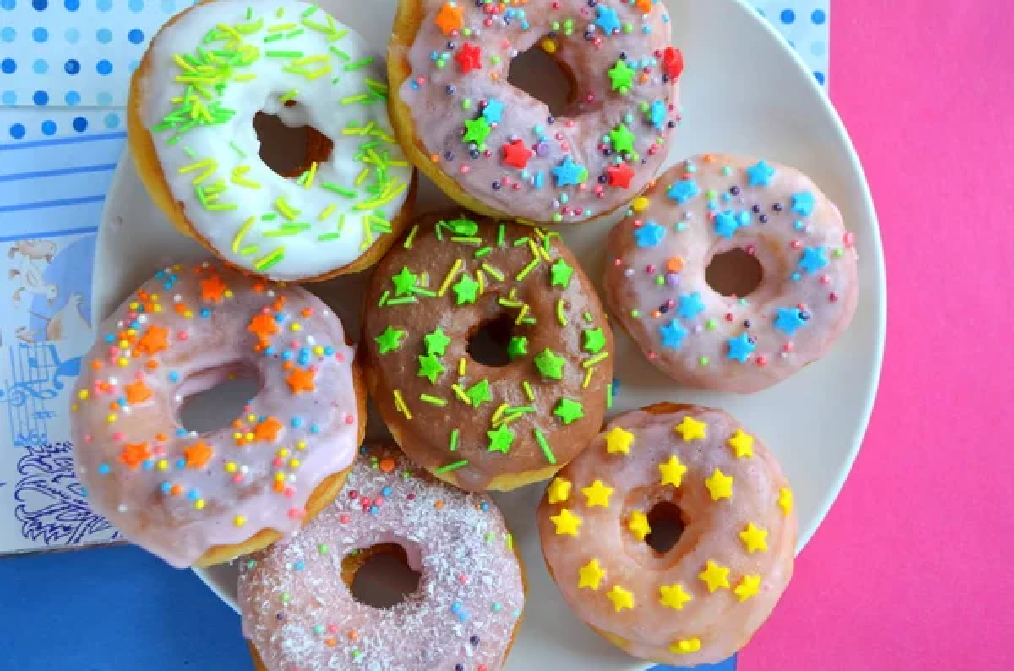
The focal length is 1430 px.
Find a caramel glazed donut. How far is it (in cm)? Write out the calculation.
Position in the image: (237, 455)
Endpoints: (125, 536), (305, 293)
Apparent span = √((305 − 125)² + (536 − 293)²) = 302 px
Physical span ≈ 8.5 cm
Distance = focal length × physical span / apparent span = 1430 × 8.5 / 302 = 40.2 cm
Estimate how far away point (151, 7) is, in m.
0.454
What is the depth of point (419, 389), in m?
0.411
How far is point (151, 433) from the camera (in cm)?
40.2
